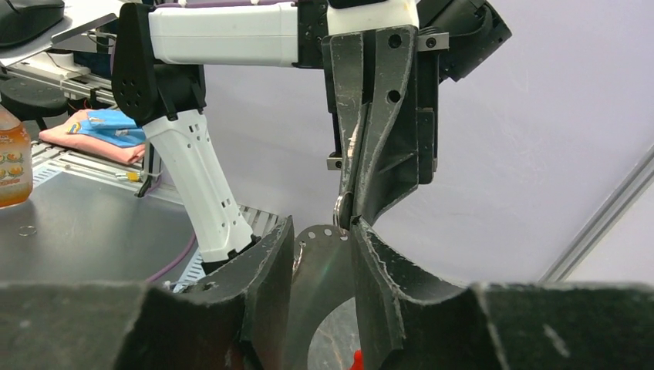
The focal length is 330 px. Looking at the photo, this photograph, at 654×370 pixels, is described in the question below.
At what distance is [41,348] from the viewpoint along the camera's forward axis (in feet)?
0.100

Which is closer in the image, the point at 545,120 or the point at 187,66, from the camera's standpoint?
the point at 187,66

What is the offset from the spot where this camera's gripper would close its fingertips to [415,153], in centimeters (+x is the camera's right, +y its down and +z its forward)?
(6.0, -3.8, 6.6)

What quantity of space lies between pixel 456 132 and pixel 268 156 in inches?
15.90

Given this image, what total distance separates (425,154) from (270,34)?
0.610 feet

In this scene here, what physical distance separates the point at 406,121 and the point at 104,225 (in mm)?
620

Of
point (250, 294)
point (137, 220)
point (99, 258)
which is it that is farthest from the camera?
point (137, 220)

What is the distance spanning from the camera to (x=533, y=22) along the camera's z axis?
588 mm

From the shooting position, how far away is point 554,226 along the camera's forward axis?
786 millimetres

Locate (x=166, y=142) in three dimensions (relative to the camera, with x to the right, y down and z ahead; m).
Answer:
(-0.193, -0.052, 0.402)

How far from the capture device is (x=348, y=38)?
198 mm

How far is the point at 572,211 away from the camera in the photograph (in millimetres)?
765

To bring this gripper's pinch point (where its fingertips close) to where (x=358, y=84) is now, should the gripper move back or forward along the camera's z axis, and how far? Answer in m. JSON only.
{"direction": "forward", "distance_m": 0.047}

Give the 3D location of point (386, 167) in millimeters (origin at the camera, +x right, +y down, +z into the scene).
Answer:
(36, -11, 195)

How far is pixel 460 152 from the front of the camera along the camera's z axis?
0.711 meters

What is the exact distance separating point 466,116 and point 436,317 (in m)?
0.704

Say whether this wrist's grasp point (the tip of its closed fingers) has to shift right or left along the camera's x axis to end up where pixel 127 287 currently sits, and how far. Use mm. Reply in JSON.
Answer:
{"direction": "left", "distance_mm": 19}

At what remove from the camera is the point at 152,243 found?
60.8cm

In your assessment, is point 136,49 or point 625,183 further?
point 625,183

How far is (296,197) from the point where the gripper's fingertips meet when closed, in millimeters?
633

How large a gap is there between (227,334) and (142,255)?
2.021 feet

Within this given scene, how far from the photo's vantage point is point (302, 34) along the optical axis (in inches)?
11.42

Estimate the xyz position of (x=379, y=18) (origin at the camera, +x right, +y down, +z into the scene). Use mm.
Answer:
(34, -106, 210)

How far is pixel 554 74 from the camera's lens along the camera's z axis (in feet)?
2.058

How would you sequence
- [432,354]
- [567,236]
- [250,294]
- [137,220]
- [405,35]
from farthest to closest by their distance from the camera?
[567,236] → [137,220] → [405,35] → [250,294] → [432,354]

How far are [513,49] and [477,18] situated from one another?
0.455 meters
